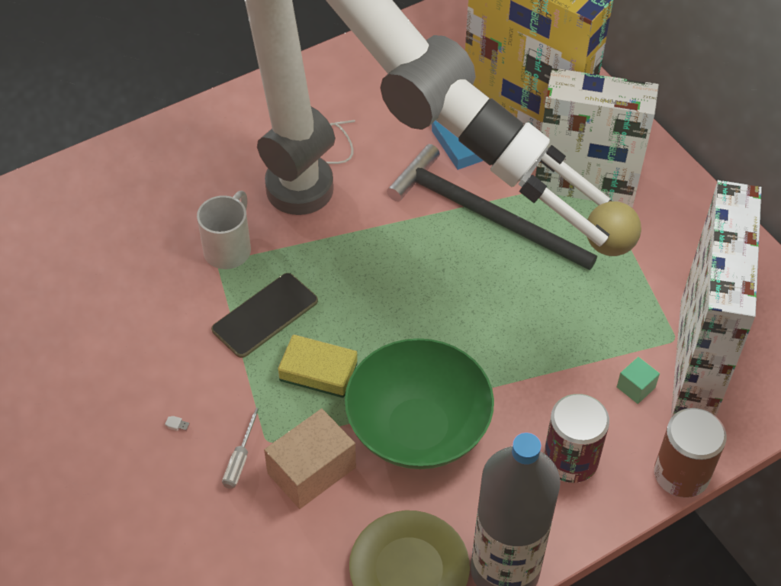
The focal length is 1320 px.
1. I need to know: is the box near (310, 458) over 3 ft from the camera? (yes/no)
Yes
2. What is the distance between the camera and the can near (576, 436)? (in feet)
Approximately 5.4 ft
3. Which is the far one, the cube near (637, 380) or the point at (735, 526)?
The point at (735, 526)
4. Along the viewing direction, how far away is the point at (524, 551)? (in feet)
Approximately 5.0 ft
5. From where the camera stands, is the point at (420, 548) or the point at (480, 81) closer?
The point at (420, 548)
6. Camera-to-point at (689, 323) range? (in feet)
Approximately 5.8 ft
7. Need depth of the point at (457, 127) from the camera. (in feet)
Approximately 5.2 ft
